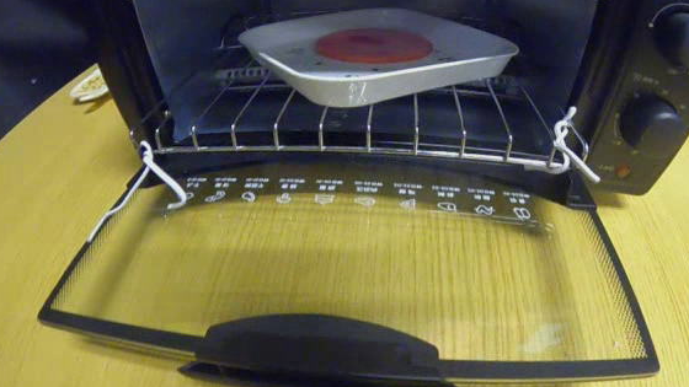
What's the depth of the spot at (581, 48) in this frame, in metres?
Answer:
Approx. 0.170 metres.
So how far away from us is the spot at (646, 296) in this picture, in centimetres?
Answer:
Approx. 17.4 centimetres.
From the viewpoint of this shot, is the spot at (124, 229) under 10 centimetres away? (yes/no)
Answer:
No.
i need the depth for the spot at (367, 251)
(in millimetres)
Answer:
Approx. 213 millimetres.
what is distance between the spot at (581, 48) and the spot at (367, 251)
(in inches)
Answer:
Approx. 6.7 inches.
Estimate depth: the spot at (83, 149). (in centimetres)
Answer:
Approx. 36.3 centimetres.
